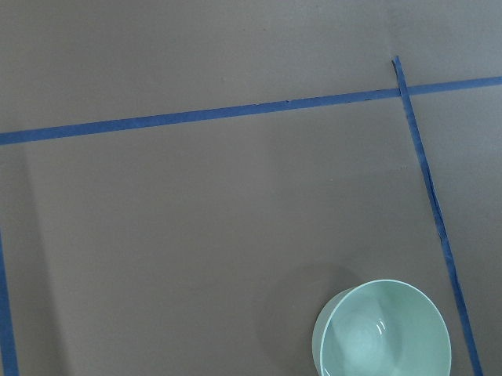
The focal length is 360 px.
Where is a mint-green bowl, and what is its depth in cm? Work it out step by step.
Location: (380, 328)
Endpoints: (314, 327), (445, 327)
Size in pixels = 445 - 314 = 131 px
Actual size ~ 11.1 cm
Depth = focal length * actual size / size in pixels = 360 * 11.1 / 131 = 30.5 cm
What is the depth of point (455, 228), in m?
0.375
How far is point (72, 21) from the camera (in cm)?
31.9
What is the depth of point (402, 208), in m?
0.366
